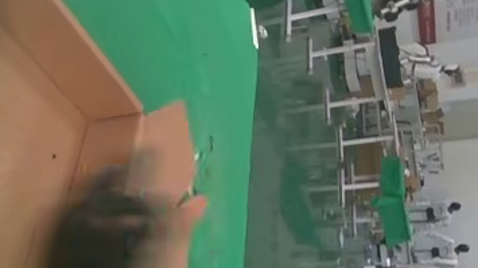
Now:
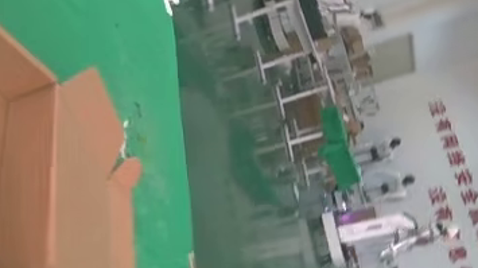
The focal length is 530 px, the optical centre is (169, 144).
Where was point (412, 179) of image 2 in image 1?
[466, 249]
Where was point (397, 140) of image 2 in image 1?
[457, 205]
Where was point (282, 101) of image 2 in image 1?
[342, 143]
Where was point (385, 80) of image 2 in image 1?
[456, 140]
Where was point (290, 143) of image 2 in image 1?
[343, 187]
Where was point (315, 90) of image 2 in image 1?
[380, 138]
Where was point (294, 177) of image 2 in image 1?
[341, 222]
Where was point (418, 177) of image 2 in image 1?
[473, 247]
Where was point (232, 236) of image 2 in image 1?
out of view
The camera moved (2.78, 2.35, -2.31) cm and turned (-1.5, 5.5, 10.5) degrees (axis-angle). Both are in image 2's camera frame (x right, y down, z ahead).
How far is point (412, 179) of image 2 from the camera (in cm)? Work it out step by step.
Match in image 1: (466, 249)
Lens distortion: small
Without the rotation = (466, 249) rotated by (1.5, -5.5, -10.5) degrees = (414, 182)
Disparity in y = 182 - 179 = 3 px, too small to triangulate
Estimated depth: about 568.7 cm
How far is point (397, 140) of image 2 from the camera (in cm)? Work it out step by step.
Match in image 1: (457, 205)
Lens distortion: small
Without the rotation = (457, 205) rotated by (1.5, -5.5, -10.5) degrees = (399, 142)
Disparity in x = 399 - 397 = 2 px, too small to triangulate
Estimated depth: about 588.2 cm
